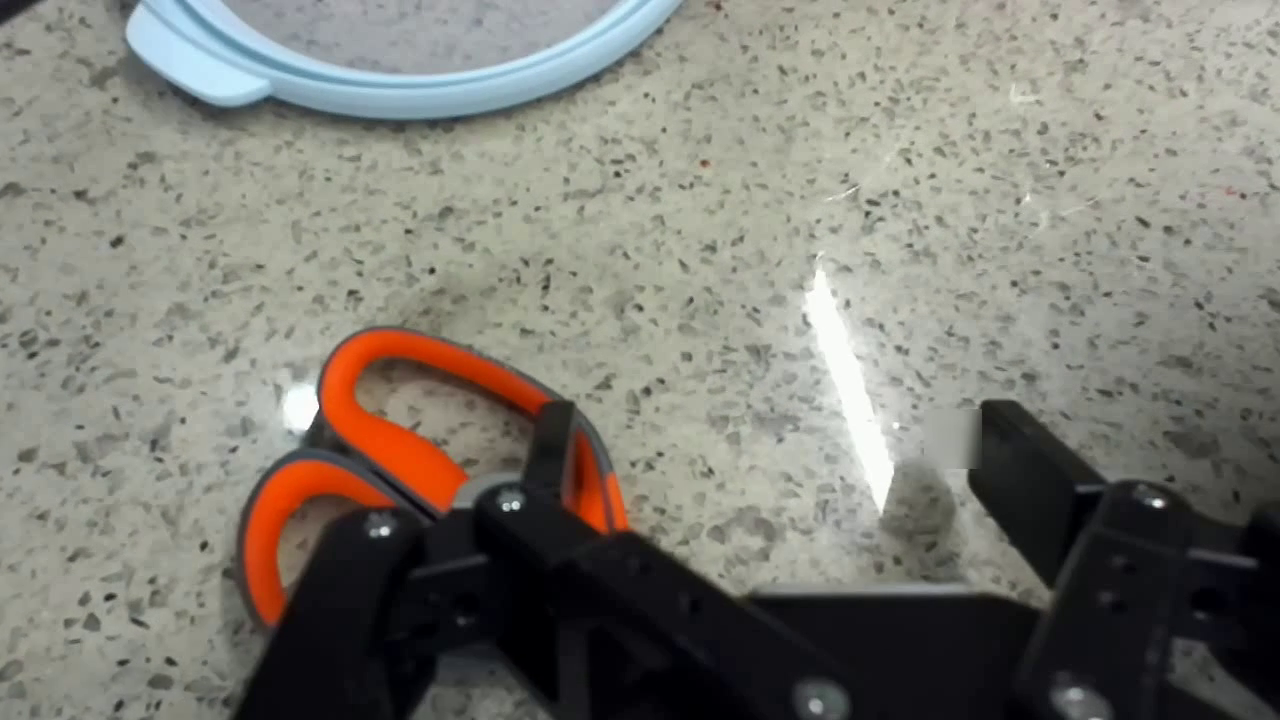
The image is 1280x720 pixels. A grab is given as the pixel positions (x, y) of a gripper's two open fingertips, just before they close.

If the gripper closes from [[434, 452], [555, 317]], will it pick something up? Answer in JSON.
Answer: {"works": true}

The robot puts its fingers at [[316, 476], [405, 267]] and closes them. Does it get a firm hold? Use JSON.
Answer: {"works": false, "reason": "blocked"}

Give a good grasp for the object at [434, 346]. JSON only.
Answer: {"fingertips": [[265, 372], [611, 377]]}

